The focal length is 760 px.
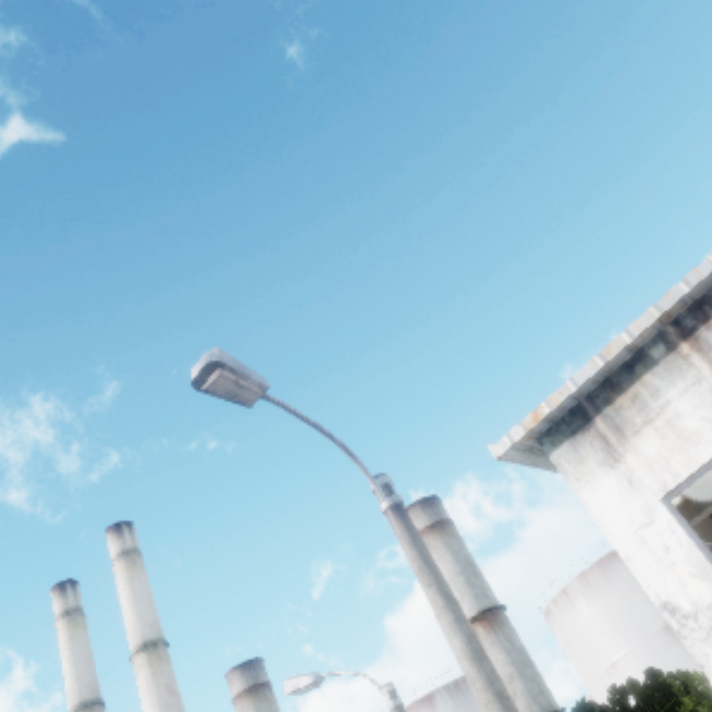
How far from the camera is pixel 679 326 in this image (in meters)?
12.1

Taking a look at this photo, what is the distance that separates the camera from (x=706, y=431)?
11656mm

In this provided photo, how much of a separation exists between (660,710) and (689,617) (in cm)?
2660

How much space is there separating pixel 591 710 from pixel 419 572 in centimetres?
3093

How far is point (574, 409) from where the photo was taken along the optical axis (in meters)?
12.9

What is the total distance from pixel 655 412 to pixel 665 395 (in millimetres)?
292

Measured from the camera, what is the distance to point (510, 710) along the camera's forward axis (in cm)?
813

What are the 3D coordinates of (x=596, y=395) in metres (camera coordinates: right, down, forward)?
(3.83, 0.52, 12.77)

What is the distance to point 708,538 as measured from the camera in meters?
15.4

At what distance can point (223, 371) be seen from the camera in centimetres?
853

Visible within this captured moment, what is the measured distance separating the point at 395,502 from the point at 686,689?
32127mm

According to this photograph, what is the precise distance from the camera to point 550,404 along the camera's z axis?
1275cm

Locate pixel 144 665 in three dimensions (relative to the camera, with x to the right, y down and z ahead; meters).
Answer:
(-12.82, 18.00, 48.51)

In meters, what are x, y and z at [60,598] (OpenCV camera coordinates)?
(-20.85, 16.48, 55.78)

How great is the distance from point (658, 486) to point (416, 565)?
478 centimetres

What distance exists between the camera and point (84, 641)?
2143 inches

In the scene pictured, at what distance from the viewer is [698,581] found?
11.4 metres

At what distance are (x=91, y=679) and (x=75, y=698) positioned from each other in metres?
1.44
